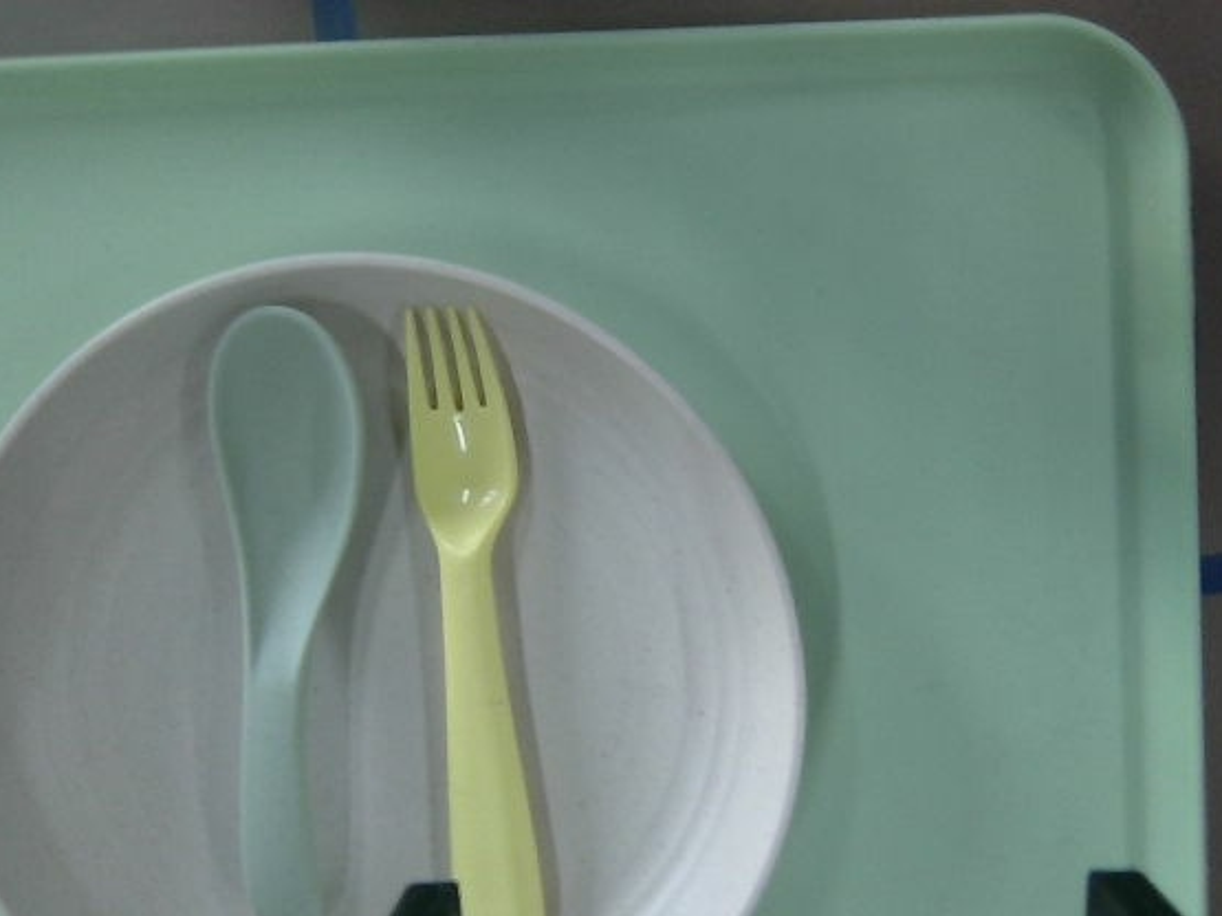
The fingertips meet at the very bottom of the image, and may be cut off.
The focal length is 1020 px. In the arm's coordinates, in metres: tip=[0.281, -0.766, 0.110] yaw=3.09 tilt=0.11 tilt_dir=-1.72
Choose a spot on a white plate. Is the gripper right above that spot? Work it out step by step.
White plate: at (655, 650)
Spot straight below the gripper: (742, 780)
Offset right in the image ~ -0.021 m
Offset up in the image ~ 0.029 m
Image right, in the arm's axes = (cos(yaw), sin(yaw)) = (cos(3.09), sin(3.09)) = (-0.999, 0.052)
Image up, in the arm's axes = (-sin(yaw), cos(yaw)) = (-0.052, -0.999)
Move = offset right * image right + offset up * image up = -0.021 * (-0.999, 0.052) + 0.029 * (-0.052, -0.999) = (0.019, -0.030) m
Goal = tip + move = (0.281, -0.766) + (0.019, -0.030) = (0.300, -0.796) m
Length of the move = sqrt(0.019**2 + (-0.030)**2) = 0.036 m
Lined up (within 0.02 m)? 0.036 >= 0.02, so no
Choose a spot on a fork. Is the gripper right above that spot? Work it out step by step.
Fork: at (459, 417)
Spot straight below the gripper: (742, 780)
Offset right in the image ~ -0.065 m
Offset up in the image ~ 0.086 m
Image right, in the arm's axes = (cos(yaw), sin(yaw)) = (cos(3.09), sin(3.09)) = (-0.999, 0.052)
Image up, in the arm's axes = (-sin(yaw), cos(yaw)) = (-0.052, -0.999)
Move = offset right * image right + offset up * image up = -0.065 * (-0.999, 0.052) + 0.086 * (-0.052, -0.999) = (0.060, -0.089) m
Goal = tip + move = (0.281, -0.766) + (0.060, -0.089) = (0.341, -0.855) m
Length of the move = sqrt(0.060**2 + (-0.089)**2) = 0.107 m
Lined up (within 0.02 m)? 0.107 >= 0.02, so no
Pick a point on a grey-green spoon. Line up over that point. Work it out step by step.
Grey-green spoon: at (282, 397)
Spot straight below the gripper: (742, 780)
Offset right in the image ~ -0.106 m
Offset up in the image ~ 0.092 m
Image right, in the arm's axes = (cos(yaw), sin(yaw)) = (cos(3.09), sin(3.09)) = (-0.999, 0.052)
Image up, in the arm's axes = (-sin(yaw), cos(yaw)) = (-0.052, -0.999)
Move = offset right * image right + offset up * image up = -0.106 * (-0.999, 0.052) + 0.092 * (-0.052, -0.999) = (0.101, -0.097) m
Goal = tip + move = (0.281, -0.766) + (0.101, -0.097) = (0.382, -0.863) m
Length of the move = sqrt(0.101**2 + (-0.097)**2) = 0.140 m
Lined up before moving (within 0.02 m)? 0.140 >= 0.02, so no
